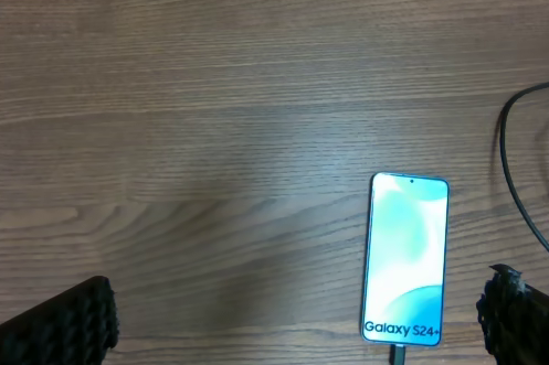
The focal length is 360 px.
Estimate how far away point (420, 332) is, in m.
0.33
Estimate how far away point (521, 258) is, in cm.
35.3
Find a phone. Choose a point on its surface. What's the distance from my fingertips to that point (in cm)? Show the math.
Where the fingertips would meet: pixel (284, 296), depth ~ 9.5 cm
Phone: pixel (405, 247), depth ~ 34.1 cm
Ahead = object depth - fingertip depth = 34.1 - 9.5 = 24.6 cm
Right of the fingertips ~ 11.3 cm
Down from the fingertips ~ 4.1 cm
Straight-line distance = sqrt(ahead**2 + right**2 + down**2) = sqrt(24.6**2 + 11.3**2 + 4.1**2) = 27.4 cm
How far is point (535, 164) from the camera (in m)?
0.36
